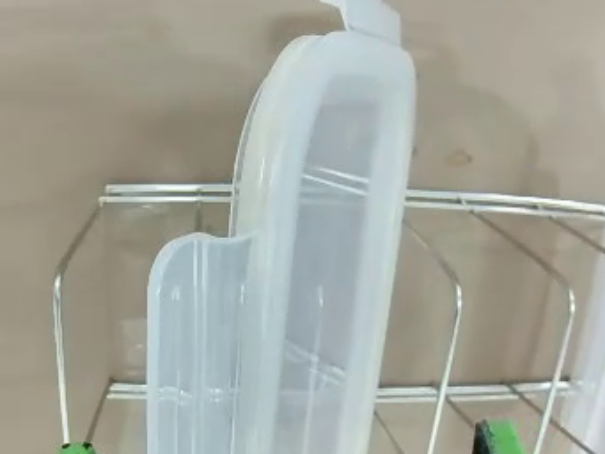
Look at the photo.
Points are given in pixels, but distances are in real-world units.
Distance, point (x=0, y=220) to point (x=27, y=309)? Best guess: 1.6in.
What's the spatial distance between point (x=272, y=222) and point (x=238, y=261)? Just about 0.3in.
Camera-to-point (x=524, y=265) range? Depth: 11.3in.
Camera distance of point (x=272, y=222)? That's 4.2in.
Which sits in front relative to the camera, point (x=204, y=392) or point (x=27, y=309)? Looks like point (x=204, y=392).
